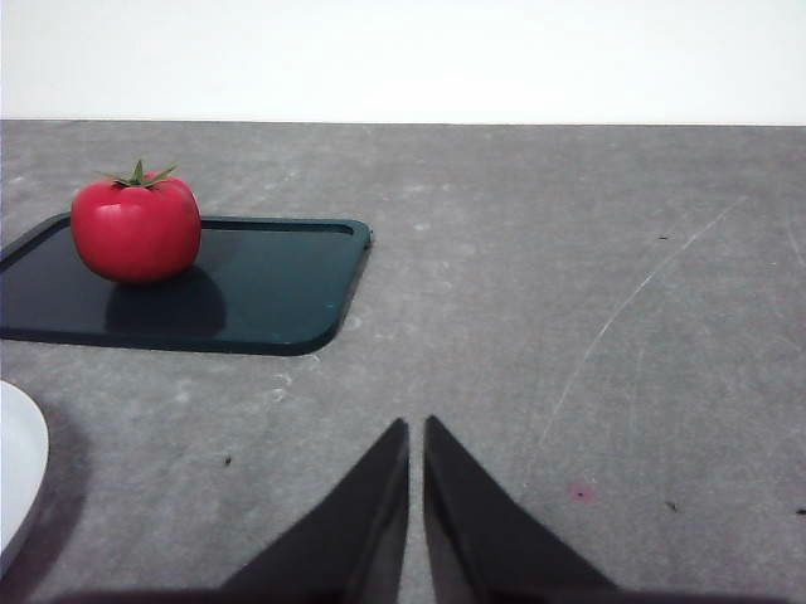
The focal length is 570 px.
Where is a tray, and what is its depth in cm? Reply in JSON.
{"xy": [263, 296], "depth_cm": 37.0}
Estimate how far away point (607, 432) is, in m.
0.27
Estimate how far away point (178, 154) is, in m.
0.61
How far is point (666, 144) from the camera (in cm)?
60.3
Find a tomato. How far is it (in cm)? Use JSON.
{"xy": [137, 228], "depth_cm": 34.6}
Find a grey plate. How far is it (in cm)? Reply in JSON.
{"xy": [19, 471], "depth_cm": 25.4}
